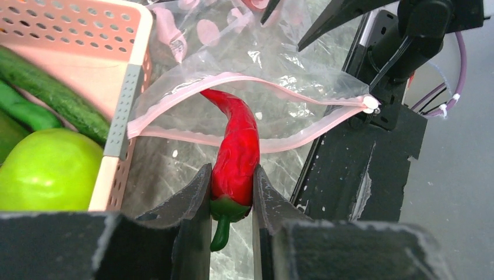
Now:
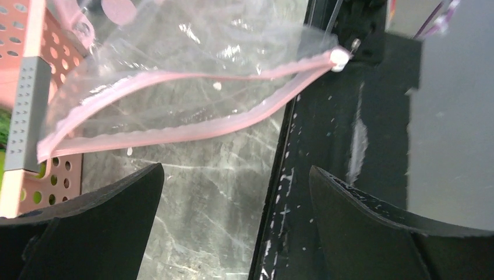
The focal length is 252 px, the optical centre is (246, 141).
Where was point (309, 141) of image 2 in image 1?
[324, 180]
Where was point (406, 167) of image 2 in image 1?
[398, 220]
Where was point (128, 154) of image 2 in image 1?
[173, 156]
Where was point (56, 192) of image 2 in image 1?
[118, 177]
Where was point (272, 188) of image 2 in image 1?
hidden
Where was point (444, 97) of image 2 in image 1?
[436, 170]
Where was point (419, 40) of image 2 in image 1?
[425, 118]
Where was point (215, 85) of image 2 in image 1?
[256, 114]
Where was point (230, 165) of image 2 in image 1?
hidden
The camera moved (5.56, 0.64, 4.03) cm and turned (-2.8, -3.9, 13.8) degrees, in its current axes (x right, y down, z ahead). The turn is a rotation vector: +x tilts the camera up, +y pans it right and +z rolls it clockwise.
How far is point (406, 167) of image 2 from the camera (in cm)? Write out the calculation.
Match in image 1: (398, 220)
Lens distortion: small
Corrected for the turn = (398, 220) rotated by (2.8, 3.9, -13.8) degrees = (434, 168)
Shift in x = 434 - 406 = 28 px
Pixels from centre = 434 - 246 = 188 px
Depth = (focal length * move right - pixels from centre * move ahead) / shift = (252 * 5.56 - 188 * 4.03) / 28 = (1401.12 - 757.64) / 28 = 643.48 / 28 = 23.0 cm
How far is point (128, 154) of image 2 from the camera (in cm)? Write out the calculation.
Match in image 1: (173, 156)
Lens distortion: small
Corrected for the turn = (173, 156) rotated by (2.8, 3.9, -13.8) degrees = (195, 158)
Shift in x = 195 - 128 = 67 px
Pixels from centre = 195 - 246 = -51 px
Depth = (focal length * move right - pixels from centre * move ahead) / shift = (252 * 5.56 - (-51) * 4.03) / 67 = (1401.12 - (-205.53)) / 67 = 1606.65 / 67 = 24.0 cm
